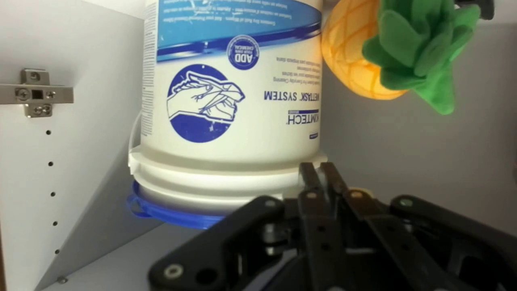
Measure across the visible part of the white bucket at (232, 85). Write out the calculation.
True size ~ 14.9 cm
Edges: (142, 106), (320, 106)
Apparent size = 320 - 142 = 178 px
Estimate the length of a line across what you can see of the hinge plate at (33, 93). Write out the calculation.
True size ~ 4.3 cm
Edges: (36, 69), (36, 117)
Apparent size = 117 - 69 = 48 px
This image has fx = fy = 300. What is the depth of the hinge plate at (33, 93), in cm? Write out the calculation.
Depth = focal length * true size / apparent size = 300 * 4.3 / 48 = 26.9 cm
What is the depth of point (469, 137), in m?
0.352
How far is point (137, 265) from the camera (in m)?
0.349
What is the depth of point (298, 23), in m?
0.220
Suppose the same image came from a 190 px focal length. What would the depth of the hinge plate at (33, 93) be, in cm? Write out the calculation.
Depth = focal length * true size / apparent size = 190 * 4.3 / 48 = 17.0 cm
